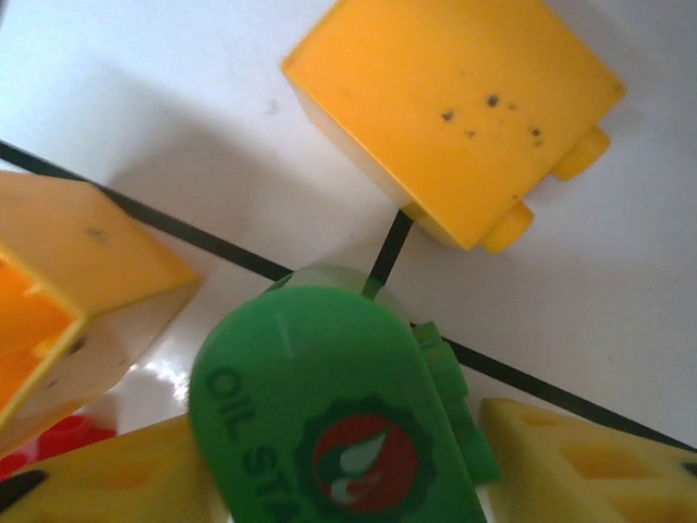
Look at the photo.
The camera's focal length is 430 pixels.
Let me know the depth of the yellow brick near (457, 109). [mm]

I'd estimate 60 mm.

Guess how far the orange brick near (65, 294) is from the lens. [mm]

Maybe 54 mm.

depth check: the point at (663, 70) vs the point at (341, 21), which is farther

The point at (663, 70).

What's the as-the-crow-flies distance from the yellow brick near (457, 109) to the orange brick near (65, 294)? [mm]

Roughly 58 mm in a straight line.

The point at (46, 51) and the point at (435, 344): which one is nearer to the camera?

the point at (435, 344)

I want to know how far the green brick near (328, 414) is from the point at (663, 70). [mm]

About 95 mm apart.

